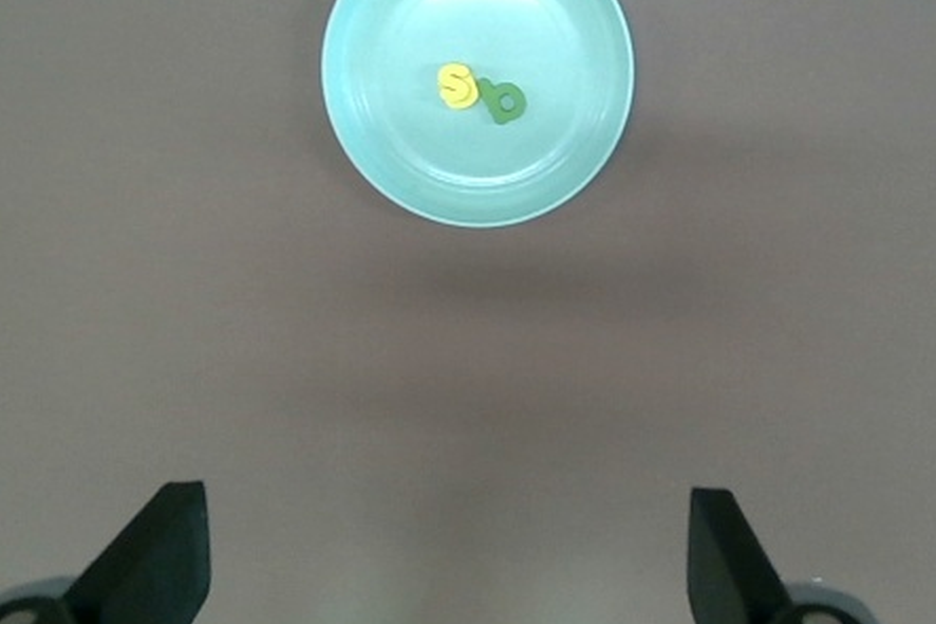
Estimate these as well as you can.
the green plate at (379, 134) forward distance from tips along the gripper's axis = 39.6 cm
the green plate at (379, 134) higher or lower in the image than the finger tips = Higher
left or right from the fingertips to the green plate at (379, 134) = Left
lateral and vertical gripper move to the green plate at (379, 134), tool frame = Left: 7.3 cm, up: 6.6 cm
